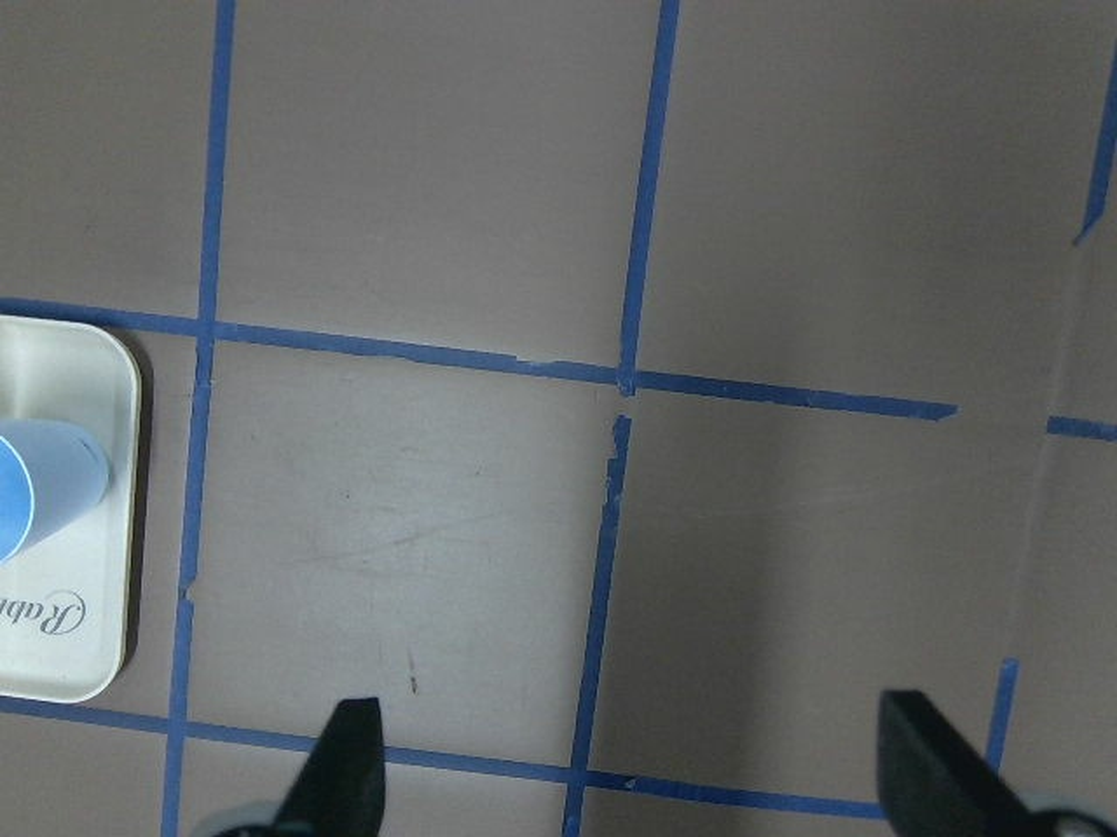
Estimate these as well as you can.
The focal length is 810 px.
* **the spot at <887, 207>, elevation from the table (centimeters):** 0.0
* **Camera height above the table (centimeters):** 45.9
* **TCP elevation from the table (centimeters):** 30.6
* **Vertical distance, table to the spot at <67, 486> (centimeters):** 5.2
